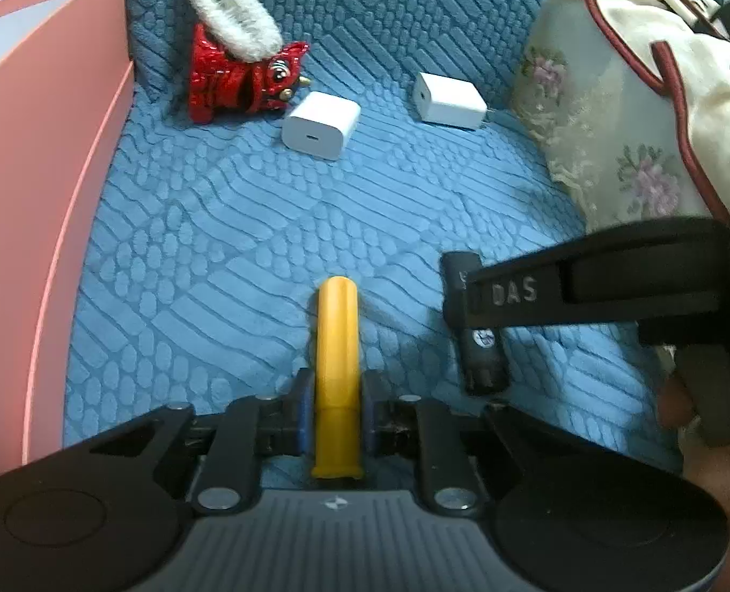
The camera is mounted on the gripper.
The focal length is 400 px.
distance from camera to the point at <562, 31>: 281 mm
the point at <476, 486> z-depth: 65 mm
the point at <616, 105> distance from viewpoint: 246 mm
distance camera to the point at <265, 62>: 232 mm
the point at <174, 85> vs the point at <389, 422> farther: the point at <174, 85>
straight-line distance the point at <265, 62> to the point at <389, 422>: 240 mm
